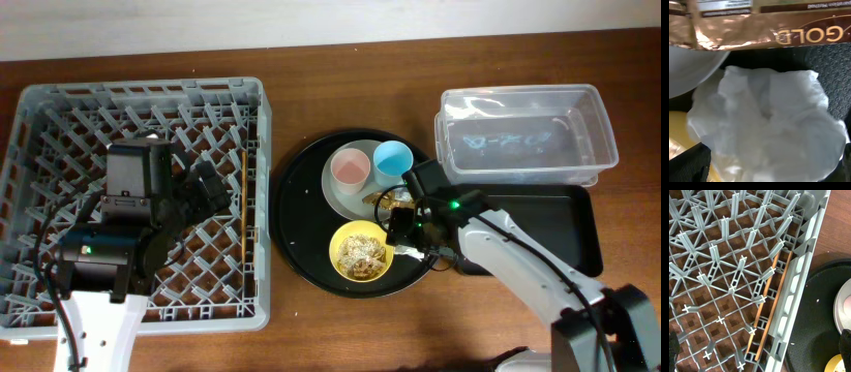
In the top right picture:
Question: How far is it from the fingertips to the tissue at column 766, row 116?
Answer: About 2.0 cm.

